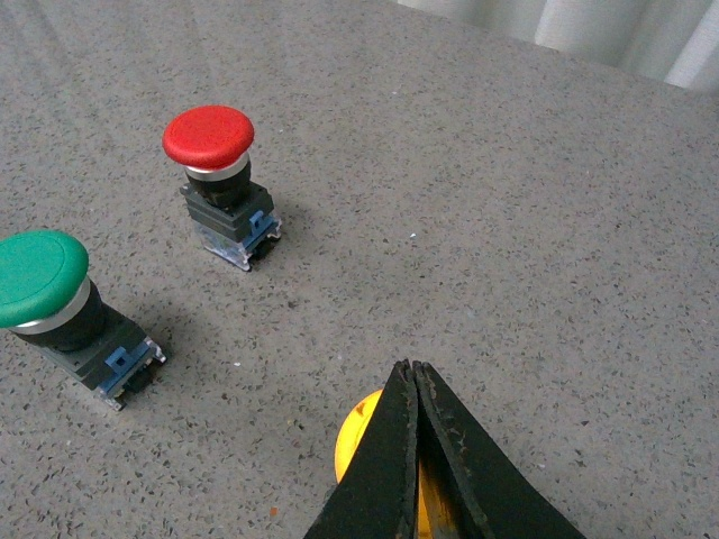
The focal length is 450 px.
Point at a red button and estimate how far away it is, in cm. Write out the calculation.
Pixel: (208, 137)
Endpoints: (163, 137), (253, 137)
Size in pixels = 253 − 163 = 90 px
Physical size ≈ 3.8 cm
Depth = focal length × physical size ÷ size in pixels = 450 × 3.8 ÷ 90 = 19.0 cm
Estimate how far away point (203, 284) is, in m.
0.238
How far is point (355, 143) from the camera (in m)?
0.313
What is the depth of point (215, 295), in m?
0.234
